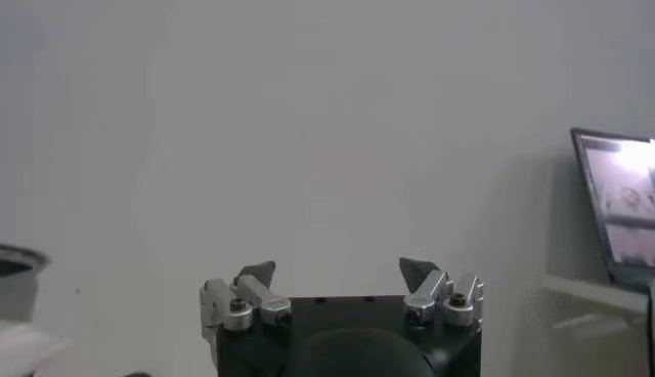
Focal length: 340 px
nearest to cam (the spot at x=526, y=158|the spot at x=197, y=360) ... The spot at x=197, y=360.
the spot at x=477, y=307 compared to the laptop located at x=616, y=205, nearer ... The spot at x=477, y=307.
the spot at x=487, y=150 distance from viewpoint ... 23.8 inches.
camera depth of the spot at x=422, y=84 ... 23.2 inches.
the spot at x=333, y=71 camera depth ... 22.2 inches.
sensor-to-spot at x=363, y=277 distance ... 21.8 inches.
